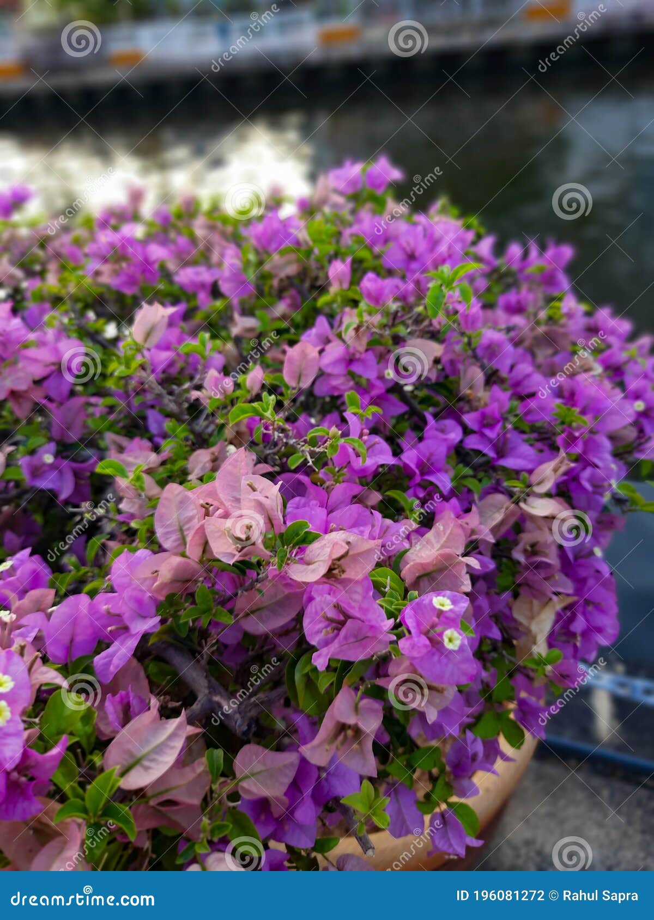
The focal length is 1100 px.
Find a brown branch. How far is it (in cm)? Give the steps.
Location: (205, 690)
Edges: (160, 642), (248, 738)
Apparent size = √((248 − 160)² + (738 − 642)²) = 130 px
Real size ≈ 8.4 cm
Depth = focal length × real size ÷ apparent size = 1100 × 8.4 ÷ 130 = 71.1 cm
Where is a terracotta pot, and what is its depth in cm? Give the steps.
Location: (422, 845)
Edges: (332, 860), (536, 742)
Apparent size = √((536 − 332)² + (860 − 742)²) = 236 px
Real size ≈ 19.4 cm
Depth = focal length × real size ÷ apparent size = 1100 × 19.4 ÷ 236 = 90.4 cm
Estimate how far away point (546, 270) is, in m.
1.127
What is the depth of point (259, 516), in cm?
66.6
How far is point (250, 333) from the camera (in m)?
0.989
